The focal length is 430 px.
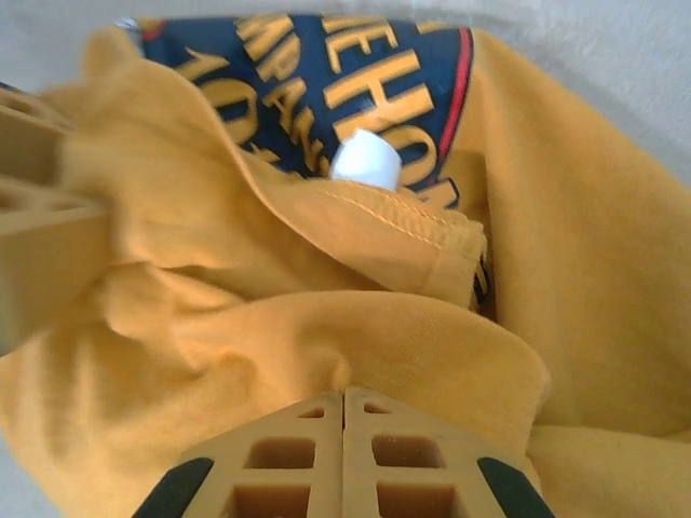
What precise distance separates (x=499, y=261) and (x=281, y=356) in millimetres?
71

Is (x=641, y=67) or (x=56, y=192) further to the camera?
(x=641, y=67)

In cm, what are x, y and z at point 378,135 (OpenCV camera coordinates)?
(1.1, -3.7, 13.1)

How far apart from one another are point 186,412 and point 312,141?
0.092 m

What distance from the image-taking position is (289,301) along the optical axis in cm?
10.4

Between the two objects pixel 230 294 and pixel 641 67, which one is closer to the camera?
pixel 230 294

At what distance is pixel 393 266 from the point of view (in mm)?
109

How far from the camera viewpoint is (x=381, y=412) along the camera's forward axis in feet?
0.262

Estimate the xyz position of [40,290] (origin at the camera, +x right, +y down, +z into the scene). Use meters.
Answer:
(-0.072, 0.008, 0.101)

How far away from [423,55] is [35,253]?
0.381ft

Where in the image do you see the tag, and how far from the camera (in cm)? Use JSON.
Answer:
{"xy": [365, 160], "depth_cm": 11.9}

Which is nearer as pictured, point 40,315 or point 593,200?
point 40,315

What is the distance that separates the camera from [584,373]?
12.8cm

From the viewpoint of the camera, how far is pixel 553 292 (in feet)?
0.418

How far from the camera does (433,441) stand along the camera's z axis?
7.0 centimetres

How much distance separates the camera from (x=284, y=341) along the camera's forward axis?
10.5 cm

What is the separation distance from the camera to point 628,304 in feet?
0.415

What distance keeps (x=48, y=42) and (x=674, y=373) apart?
341 millimetres
